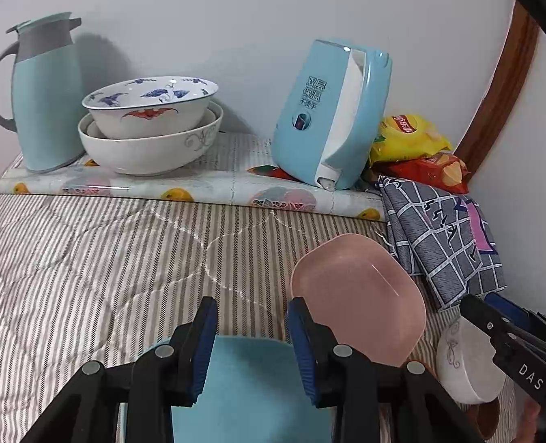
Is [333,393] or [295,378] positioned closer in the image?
[333,393]

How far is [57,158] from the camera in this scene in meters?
0.254

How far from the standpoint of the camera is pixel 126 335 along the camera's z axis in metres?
0.167

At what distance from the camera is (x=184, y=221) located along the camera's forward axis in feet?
0.863

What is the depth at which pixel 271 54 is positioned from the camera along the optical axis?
0.335m

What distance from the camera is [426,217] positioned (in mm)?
298

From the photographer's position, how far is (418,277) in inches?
11.54

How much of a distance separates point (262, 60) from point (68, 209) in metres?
0.354

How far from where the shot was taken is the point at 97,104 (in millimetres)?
245

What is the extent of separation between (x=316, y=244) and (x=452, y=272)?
0.174 meters

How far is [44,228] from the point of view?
0.203 meters

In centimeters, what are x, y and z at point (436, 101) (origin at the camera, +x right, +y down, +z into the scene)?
(35.5, -26.3, 40.8)

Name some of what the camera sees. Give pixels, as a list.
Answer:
- blue plate (253, 413)
- blue jug (42, 93)

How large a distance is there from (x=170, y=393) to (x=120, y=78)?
0.443 meters

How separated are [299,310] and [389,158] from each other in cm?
35.2

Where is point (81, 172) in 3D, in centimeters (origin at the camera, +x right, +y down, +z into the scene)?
(-24.6, -7.0, 25.1)

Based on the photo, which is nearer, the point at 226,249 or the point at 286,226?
the point at 226,249

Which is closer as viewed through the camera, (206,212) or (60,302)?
(60,302)
